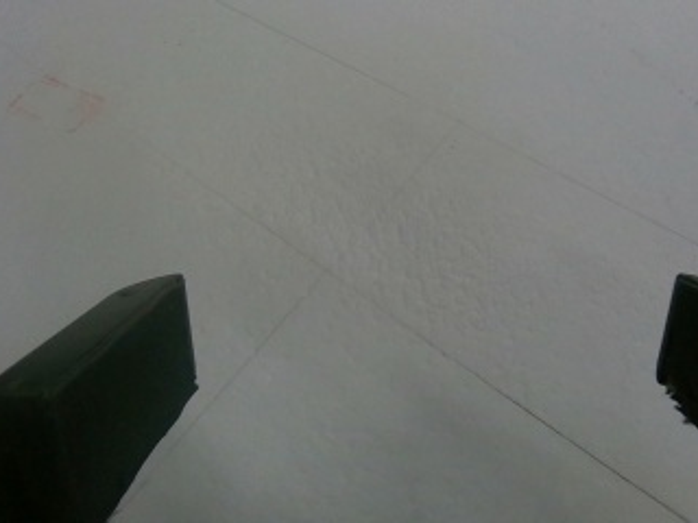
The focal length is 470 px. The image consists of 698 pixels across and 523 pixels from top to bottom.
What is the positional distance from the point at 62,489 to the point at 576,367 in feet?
0.503

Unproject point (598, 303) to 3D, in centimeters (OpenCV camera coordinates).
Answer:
(9.3, 1.6, 17.0)

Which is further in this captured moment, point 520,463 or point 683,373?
point 520,463

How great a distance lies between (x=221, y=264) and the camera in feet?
0.640

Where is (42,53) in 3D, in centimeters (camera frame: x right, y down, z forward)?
(-16.5, -11.2, 26.5)

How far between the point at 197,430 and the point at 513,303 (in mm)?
122

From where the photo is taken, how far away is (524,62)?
227 mm

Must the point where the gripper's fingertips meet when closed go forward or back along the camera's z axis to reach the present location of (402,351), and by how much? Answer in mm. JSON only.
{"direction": "forward", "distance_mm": 59}

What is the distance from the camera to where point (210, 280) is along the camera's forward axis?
7.58 inches

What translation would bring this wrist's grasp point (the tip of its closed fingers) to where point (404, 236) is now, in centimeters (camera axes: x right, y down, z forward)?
(0.6, -1.9, 8.0)

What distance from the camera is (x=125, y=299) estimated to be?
0.083m

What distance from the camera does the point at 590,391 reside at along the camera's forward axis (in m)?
0.157

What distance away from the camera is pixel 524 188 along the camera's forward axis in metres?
0.195

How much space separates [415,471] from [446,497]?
1.2cm

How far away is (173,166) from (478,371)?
0.160m

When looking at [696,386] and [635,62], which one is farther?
[635,62]

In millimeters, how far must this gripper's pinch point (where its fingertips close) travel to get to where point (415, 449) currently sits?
70

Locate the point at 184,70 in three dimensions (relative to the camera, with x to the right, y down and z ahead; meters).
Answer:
(-0.084, -0.098, 0.248)

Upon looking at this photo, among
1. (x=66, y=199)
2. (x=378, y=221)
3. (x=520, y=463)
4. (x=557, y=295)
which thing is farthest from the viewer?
(x=66, y=199)

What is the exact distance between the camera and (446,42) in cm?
23.9

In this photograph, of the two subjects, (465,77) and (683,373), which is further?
(465,77)

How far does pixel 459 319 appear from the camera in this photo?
0.569 feet

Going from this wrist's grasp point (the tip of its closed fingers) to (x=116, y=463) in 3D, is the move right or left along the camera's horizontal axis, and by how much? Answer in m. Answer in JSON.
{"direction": "left", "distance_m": 0.050}

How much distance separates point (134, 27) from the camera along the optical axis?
268 millimetres

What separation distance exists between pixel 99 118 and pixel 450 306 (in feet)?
0.632

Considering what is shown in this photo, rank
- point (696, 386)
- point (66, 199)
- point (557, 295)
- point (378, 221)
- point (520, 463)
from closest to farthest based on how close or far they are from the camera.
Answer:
1. point (696, 386)
2. point (520, 463)
3. point (557, 295)
4. point (378, 221)
5. point (66, 199)

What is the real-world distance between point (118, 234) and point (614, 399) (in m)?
0.204
